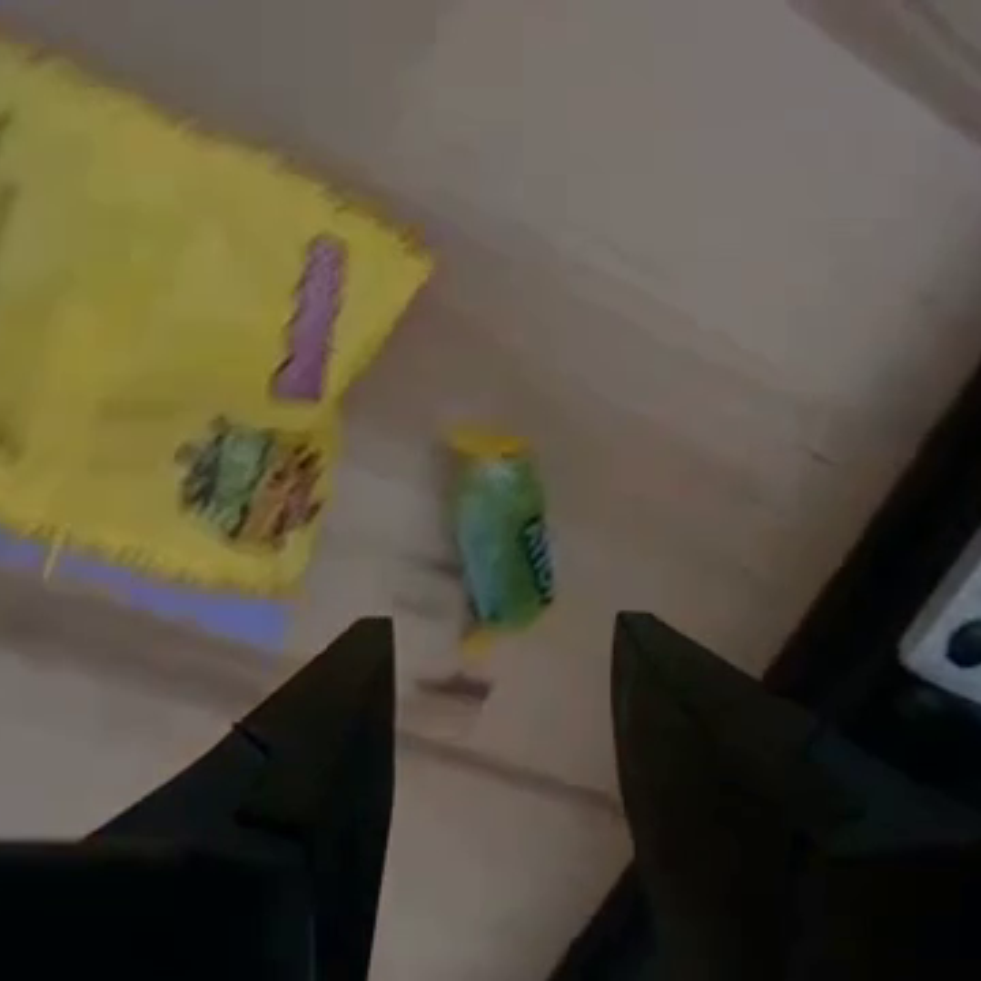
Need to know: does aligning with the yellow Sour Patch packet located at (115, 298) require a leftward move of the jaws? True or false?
true
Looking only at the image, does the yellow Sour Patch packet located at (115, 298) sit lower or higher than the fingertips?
higher
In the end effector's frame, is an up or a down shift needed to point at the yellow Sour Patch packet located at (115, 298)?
up
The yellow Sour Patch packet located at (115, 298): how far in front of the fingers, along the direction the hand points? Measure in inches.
1.2 inches
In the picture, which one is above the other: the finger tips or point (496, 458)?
point (496, 458)
